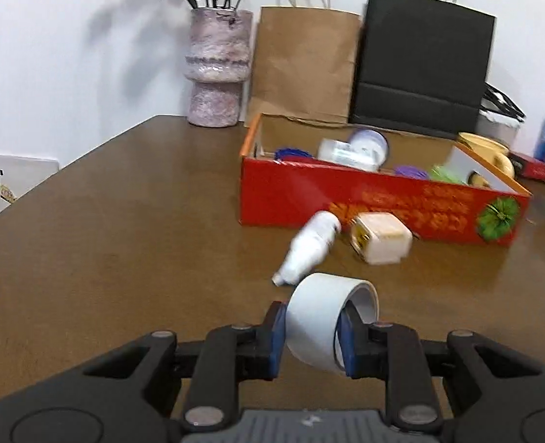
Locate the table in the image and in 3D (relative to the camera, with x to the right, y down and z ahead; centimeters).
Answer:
(95, 226), at (-18.2, 0.5, 34.1)

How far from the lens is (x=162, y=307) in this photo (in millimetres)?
253

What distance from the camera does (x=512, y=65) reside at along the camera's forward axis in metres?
0.65

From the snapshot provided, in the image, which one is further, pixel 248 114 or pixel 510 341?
pixel 248 114

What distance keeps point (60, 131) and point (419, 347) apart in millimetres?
1049

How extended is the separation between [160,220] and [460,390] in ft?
1.09

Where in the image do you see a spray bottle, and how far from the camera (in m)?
(310,248), 0.296 m

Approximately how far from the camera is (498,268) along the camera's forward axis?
32.8 cm

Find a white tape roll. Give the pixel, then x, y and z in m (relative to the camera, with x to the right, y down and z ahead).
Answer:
(332, 319), at (0.021, 0.036, 0.128)

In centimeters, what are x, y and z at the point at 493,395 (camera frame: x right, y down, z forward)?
(4.3, 3.6, 5.7)

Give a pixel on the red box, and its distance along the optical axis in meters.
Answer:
(363, 199), 0.347 meters

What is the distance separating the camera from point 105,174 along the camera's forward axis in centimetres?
45.8

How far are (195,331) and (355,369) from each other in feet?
0.53

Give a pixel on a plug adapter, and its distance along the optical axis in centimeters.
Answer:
[380,238], 30.9 centimeters

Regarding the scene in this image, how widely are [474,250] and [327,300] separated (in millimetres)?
303

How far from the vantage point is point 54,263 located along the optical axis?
0.28 meters

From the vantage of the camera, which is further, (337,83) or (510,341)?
(337,83)

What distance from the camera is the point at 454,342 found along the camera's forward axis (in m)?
0.09

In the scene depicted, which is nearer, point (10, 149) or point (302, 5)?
point (302, 5)

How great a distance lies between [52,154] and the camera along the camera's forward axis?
90.6cm

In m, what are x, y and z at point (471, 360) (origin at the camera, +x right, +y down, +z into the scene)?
(0.048, 0.035, 0.075)

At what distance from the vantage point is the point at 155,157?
52.7 cm
